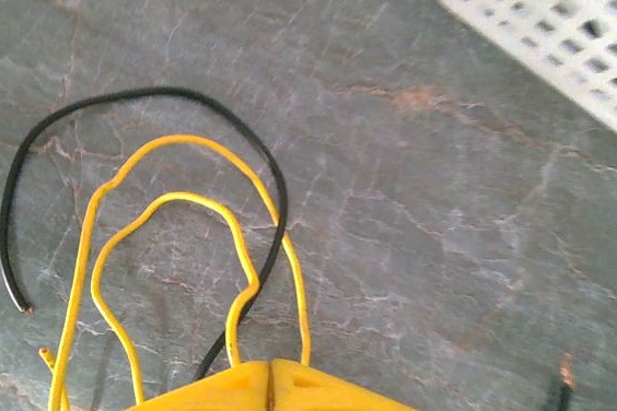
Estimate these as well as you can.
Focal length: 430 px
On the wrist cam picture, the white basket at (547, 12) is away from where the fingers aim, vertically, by 3 inches up.
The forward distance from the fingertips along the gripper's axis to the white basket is 3 inches.
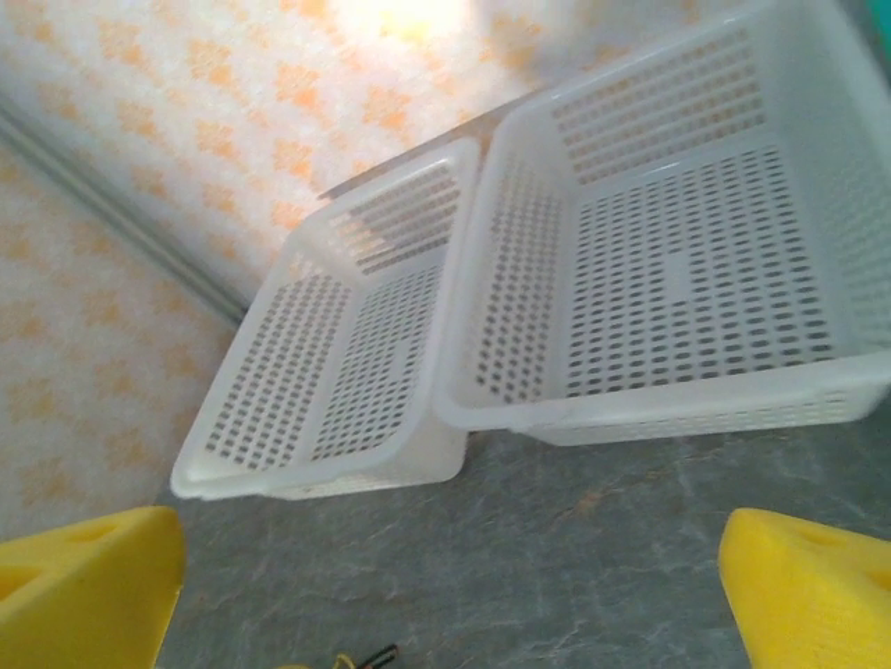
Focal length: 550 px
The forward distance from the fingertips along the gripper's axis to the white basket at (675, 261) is 13 inches.
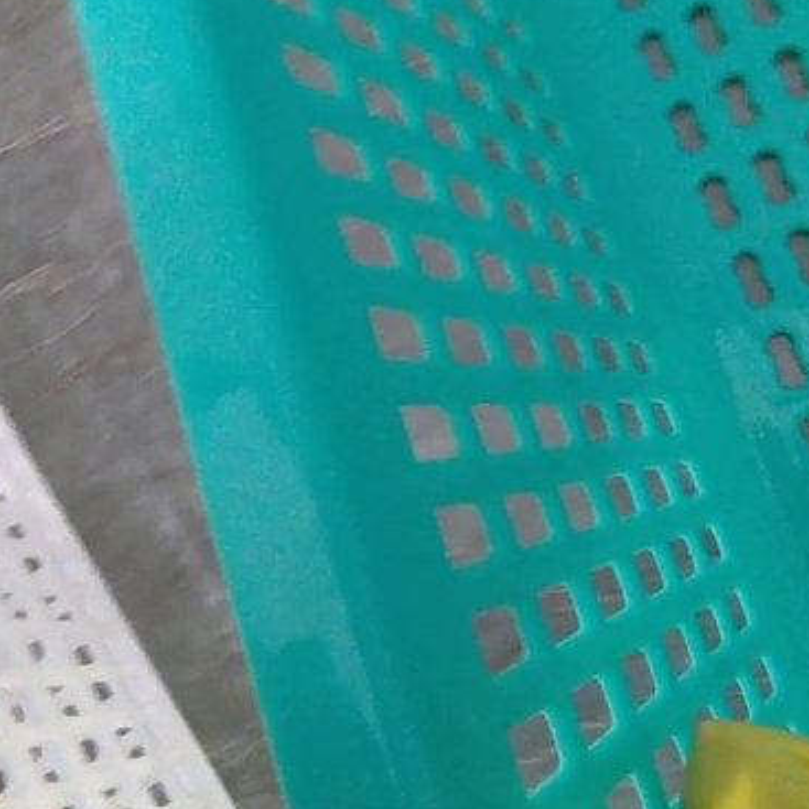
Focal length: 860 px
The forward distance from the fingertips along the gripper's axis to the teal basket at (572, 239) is 3 inches.
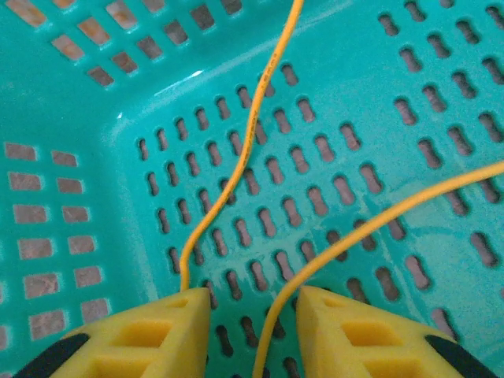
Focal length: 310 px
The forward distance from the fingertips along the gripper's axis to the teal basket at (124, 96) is 3 inches.
